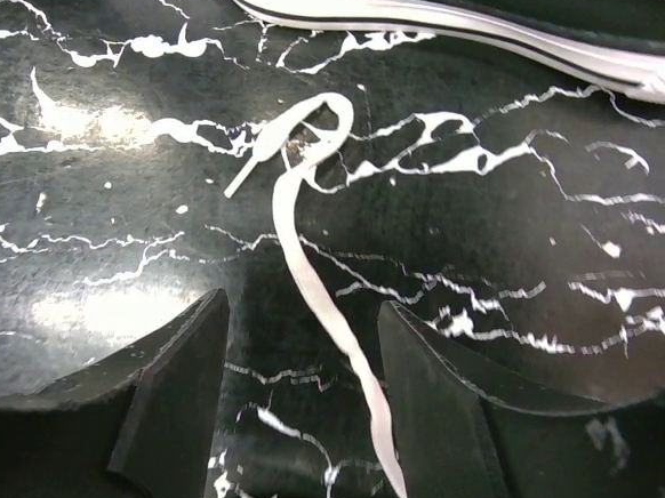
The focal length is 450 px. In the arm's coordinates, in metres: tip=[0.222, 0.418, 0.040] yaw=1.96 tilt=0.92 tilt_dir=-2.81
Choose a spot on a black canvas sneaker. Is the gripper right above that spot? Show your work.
Black canvas sneaker: at (592, 25)
Going straight down, the gripper lands at: (293, 305)
Offset right in the image ≈ 0.100 m
Offset up in the image ≈ 0.097 m
Image right, in the arm's axes = (cos(yaw), sin(yaw)) = (cos(1.96), sin(1.96)) = (-0.379, 0.925)
Image up, in the arm's axes = (-sin(yaw), cos(yaw)) = (-0.925, -0.379)
Move = offset right × image right + offset up × image up = 0.100 × (-0.379, 0.925) + 0.097 × (-0.925, -0.379) = (-0.128, 0.056) m
Goal = tip + move = (0.222, 0.418) + (-0.128, 0.056) = (0.094, 0.474) m
Length of the move = √((-0.128)² + 0.056²) = 0.140 m
Lined up (within 0.02 m)? 0.140 ≥ 0.02, so no
